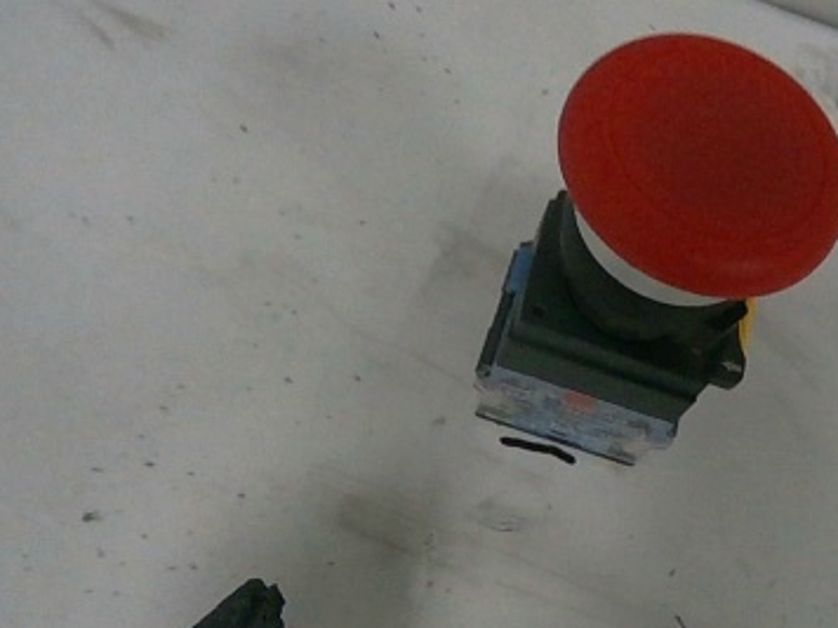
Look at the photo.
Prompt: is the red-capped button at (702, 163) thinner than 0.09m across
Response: yes

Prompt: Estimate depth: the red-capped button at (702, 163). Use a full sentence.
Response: The depth of the red-capped button at (702, 163) is 115mm.

